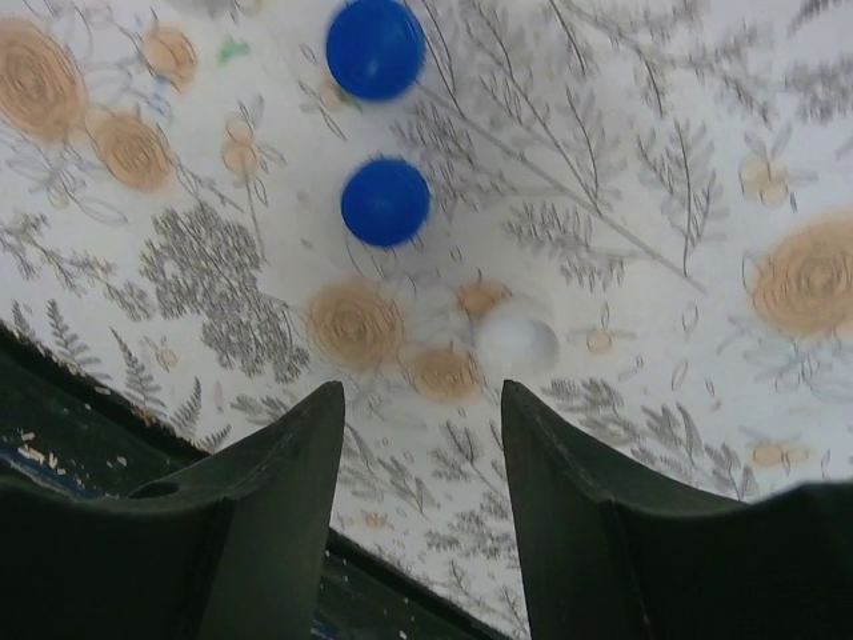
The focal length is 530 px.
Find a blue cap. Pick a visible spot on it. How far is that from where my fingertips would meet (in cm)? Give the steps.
Where the fingertips would meet: pixel (422, 393), depth ≈ 14.9 cm
Blue cap: pixel (375, 40), depth ≈ 15.4 cm
Ahead = object depth − fingertip depth = 15.4 − 14.9 = 0.5 cm
Right of the fingertips ≈ -1.4 cm
Down from the fingertips ≈ -10.4 cm
Straight-line distance = √(ahead² + right² + down²) = √(0.5² + (-1.4)² + (-10.4)²) = 10.5 cm
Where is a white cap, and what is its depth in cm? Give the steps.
Position in the image: (516, 343)
Edges: (476, 351), (552, 328)
Apparent span = √((552 − 476)² + (351 − 328)²) = 79 px
True span ≈ 3.1 cm
Depth = focal length × true span ÷ apparent span = 530 × 3.1 ÷ 79 = 20.8 cm
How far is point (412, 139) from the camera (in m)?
0.178
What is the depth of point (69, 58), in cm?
18.2
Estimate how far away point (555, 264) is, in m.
0.191
